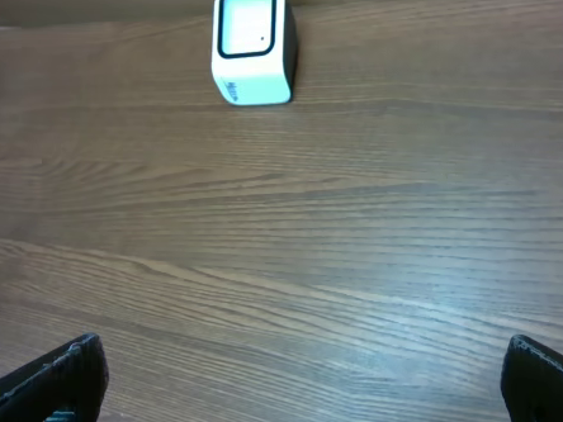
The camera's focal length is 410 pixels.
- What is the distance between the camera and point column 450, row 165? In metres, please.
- Maybe 0.414 metres.
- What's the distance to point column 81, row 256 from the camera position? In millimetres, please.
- Looks like 523 millimetres.
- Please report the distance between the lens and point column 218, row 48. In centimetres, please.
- Its depth is about 48.1 centimetres.
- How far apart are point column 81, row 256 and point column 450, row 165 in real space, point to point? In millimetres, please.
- roughly 448 millimetres
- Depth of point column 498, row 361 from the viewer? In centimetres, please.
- Maybe 34.0 centimetres.
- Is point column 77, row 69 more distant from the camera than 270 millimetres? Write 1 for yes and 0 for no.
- 1
